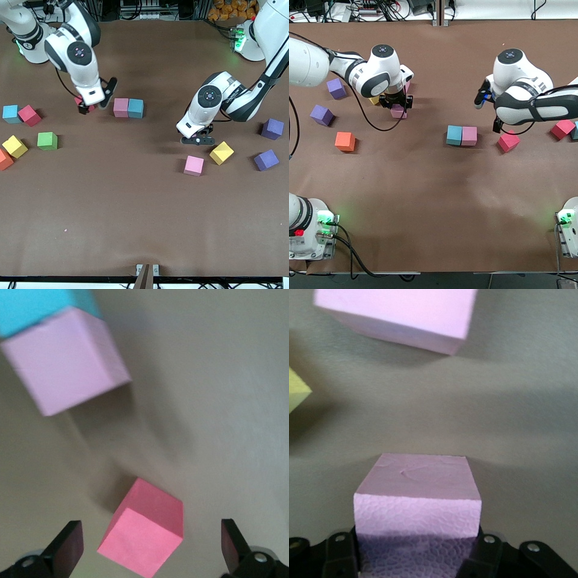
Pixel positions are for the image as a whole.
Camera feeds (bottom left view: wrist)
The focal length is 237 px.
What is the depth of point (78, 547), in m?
0.143
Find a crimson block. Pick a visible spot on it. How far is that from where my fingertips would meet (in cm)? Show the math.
Where the fingertips would meet: pixel (152, 521), depth ≈ 16.4 cm
Crimson block: pixel (142, 532), depth ≈ 19.9 cm
Ahead = object depth - fingertip depth = 19.9 - 16.4 = 3.5 cm
Right of the fingertips ≈ -1.1 cm
Down from the fingertips ≈ 2.2 cm
Total distance = √(ahead² + right² + down²) = √(3.5² + (-1.1)² + 2.2²) = 4.3 cm
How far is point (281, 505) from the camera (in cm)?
26.1
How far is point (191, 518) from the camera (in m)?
0.271
